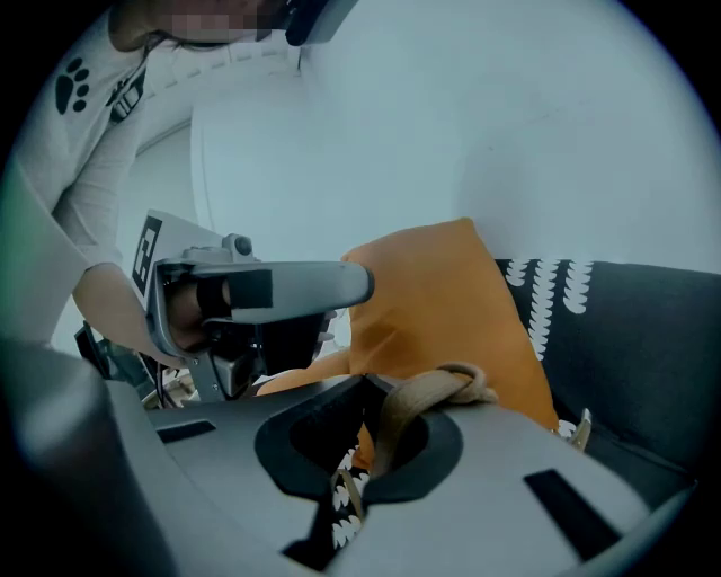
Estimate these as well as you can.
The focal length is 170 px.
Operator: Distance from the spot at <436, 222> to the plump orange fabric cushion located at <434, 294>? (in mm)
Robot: 439
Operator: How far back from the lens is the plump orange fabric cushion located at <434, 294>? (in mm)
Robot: 293
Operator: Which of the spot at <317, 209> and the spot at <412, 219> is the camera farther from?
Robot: spot at <317, 209>
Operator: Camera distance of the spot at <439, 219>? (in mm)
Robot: 583
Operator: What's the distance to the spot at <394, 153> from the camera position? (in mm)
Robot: 662
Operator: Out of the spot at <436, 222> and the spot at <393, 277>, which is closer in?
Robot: spot at <393, 277>
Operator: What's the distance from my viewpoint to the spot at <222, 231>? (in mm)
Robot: 1113
